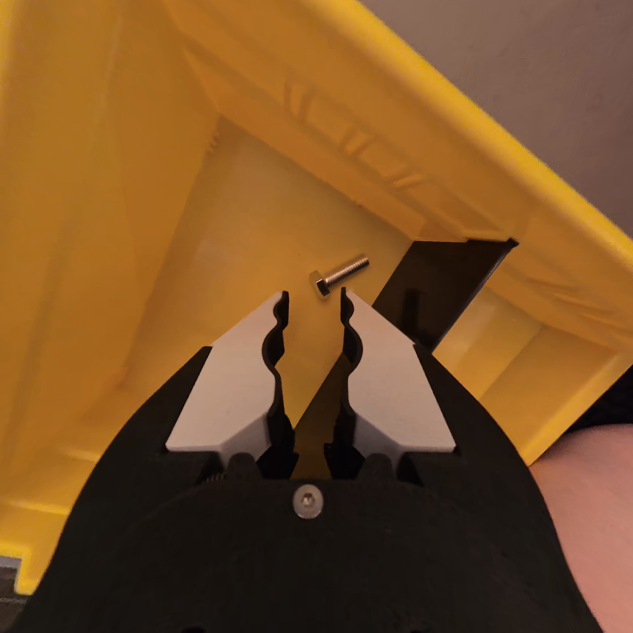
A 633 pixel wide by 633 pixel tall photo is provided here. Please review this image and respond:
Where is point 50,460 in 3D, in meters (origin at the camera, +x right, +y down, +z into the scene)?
(-0.135, 0.073, 0.135)

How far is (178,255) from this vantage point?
0.527 feet

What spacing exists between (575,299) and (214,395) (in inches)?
6.59

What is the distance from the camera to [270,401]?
0.244ft

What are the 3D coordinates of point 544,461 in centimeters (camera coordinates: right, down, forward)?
(19.6, 12.4, 22.8)

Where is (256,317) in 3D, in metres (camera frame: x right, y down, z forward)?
(-0.025, 0.001, 0.109)

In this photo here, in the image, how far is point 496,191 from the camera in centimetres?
8.0

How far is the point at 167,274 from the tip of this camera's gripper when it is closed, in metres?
0.093

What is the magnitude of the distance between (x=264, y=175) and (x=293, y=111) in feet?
0.197

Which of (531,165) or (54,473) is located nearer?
(531,165)

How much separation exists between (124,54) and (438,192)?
0.104m

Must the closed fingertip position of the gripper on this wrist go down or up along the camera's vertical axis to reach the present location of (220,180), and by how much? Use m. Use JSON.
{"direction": "up", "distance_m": 0.063}

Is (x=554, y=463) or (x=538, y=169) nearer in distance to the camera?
(x=538, y=169)

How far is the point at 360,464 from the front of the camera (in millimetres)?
141

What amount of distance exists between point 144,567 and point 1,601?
250.7cm

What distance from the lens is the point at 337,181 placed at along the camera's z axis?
144mm

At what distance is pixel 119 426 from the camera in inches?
6.51

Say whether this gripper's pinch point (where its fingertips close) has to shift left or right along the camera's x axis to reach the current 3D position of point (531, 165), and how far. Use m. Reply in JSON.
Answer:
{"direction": "right", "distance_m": 0.055}

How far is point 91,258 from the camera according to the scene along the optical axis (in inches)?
3.97

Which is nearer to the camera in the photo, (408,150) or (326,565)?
(326,565)

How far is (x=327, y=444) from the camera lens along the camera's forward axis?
16.1 centimetres

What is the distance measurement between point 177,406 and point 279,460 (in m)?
0.157

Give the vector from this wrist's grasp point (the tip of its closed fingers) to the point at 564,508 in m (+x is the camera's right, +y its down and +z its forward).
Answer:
(0.185, 0.157, 0.045)

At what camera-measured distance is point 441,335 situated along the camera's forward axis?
0.370ft

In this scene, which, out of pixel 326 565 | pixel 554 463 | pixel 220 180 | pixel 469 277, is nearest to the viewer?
pixel 326 565

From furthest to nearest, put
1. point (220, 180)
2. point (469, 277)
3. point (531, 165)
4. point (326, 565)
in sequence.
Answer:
point (220, 180), point (469, 277), point (531, 165), point (326, 565)

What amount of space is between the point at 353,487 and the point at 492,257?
10.0cm
